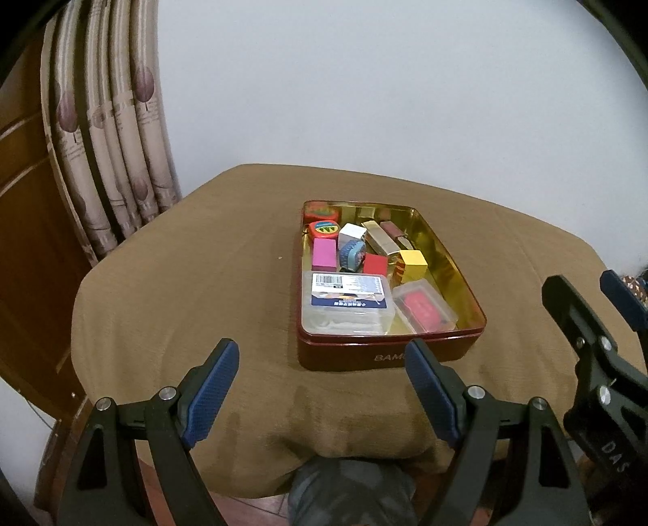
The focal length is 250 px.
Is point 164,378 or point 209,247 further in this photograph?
point 209,247

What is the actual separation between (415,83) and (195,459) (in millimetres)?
781

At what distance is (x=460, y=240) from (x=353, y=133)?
1.323ft

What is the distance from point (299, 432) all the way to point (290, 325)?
0.384 feet

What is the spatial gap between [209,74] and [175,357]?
2.697ft

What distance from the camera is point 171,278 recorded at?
31.3cm

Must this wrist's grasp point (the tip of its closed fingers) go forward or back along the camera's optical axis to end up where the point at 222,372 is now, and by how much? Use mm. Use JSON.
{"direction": "back", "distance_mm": 42}

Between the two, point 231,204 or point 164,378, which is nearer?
point 164,378

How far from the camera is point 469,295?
0.781 feet

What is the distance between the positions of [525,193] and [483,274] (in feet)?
1.46

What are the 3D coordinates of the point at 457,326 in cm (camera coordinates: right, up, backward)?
(15.3, -5.9, -25.1)

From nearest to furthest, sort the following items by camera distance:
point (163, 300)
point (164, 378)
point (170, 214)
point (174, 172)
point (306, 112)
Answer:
point (164, 378), point (163, 300), point (170, 214), point (306, 112), point (174, 172)

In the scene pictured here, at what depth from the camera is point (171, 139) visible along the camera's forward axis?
72.4 cm

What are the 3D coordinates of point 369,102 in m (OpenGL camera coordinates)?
(0.119, 0.441, -0.522)

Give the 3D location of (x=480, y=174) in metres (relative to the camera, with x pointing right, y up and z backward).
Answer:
(0.430, 0.272, -0.542)

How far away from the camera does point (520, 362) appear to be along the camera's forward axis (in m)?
0.22

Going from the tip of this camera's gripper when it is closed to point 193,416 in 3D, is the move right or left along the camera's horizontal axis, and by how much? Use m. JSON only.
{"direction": "left", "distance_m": 0.041}

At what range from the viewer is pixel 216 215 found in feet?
1.48

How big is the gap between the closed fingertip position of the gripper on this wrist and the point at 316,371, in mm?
112

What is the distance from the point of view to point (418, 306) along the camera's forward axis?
0.859ft

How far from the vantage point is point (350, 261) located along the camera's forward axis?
31.2cm

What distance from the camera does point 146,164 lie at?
2.317 feet

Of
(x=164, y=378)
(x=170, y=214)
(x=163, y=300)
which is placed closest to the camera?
(x=164, y=378)

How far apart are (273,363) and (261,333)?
39 mm

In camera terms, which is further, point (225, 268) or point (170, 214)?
point (170, 214)

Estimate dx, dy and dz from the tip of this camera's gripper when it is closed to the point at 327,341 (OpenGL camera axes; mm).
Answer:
(3, -19, -64)

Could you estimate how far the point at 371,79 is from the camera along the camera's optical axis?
18.85 inches
